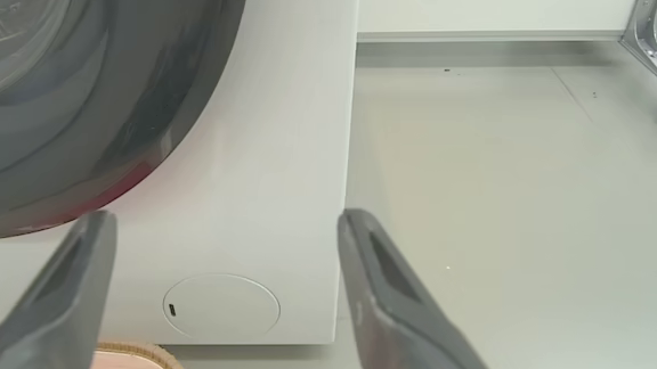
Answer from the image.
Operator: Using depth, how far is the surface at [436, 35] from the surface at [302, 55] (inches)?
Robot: My estimate is 28.5 inches.
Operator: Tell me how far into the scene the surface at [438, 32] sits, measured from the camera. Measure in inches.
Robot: About 40.8 inches from the camera.
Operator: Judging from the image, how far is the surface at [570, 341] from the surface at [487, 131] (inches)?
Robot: roughly 16.4 inches
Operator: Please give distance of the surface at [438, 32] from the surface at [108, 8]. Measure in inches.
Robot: About 31.2 inches.
